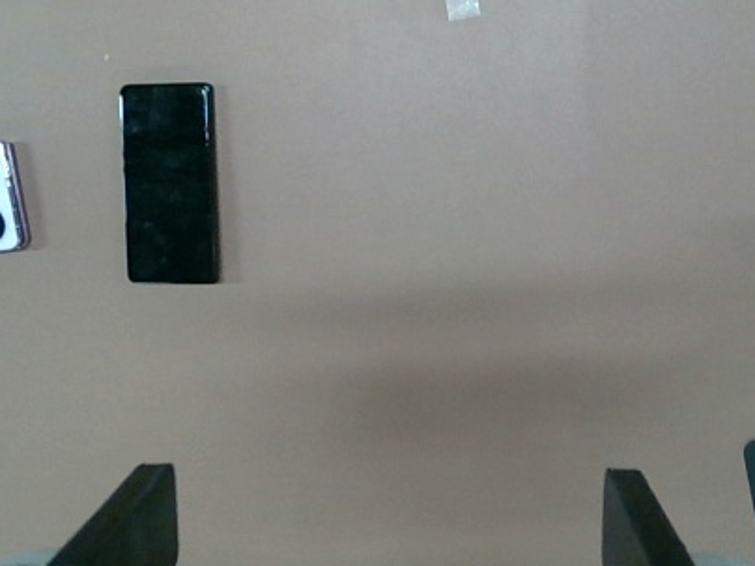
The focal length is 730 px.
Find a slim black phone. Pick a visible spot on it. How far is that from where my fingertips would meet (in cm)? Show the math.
Where the fingertips would meet: at (392, 483), depth ≈ 16.4 cm
Slim black phone: at (167, 118), depth ≈ 55.6 cm
Forward = object depth − fingertip depth = 55.6 − 16.4 = 39.2 cm
Right of the fingertips ≈ -19.8 cm
Down from the fingertips ≈ -13.3 cm
Total distance = √(forward² + right² + down²) = √(39.2² + (-19.8)² + (-13.3)²) = 45.9 cm
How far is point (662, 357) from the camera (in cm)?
56.4
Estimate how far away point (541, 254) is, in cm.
56.0
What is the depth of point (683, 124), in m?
0.544
